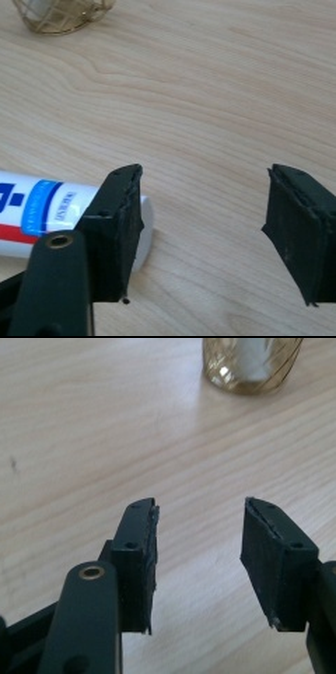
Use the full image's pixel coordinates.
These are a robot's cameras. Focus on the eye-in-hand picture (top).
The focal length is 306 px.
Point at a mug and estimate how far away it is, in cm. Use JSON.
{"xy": [63, 16], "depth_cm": 27.7}
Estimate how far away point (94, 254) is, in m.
0.074
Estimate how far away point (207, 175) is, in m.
0.191
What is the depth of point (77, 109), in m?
0.230
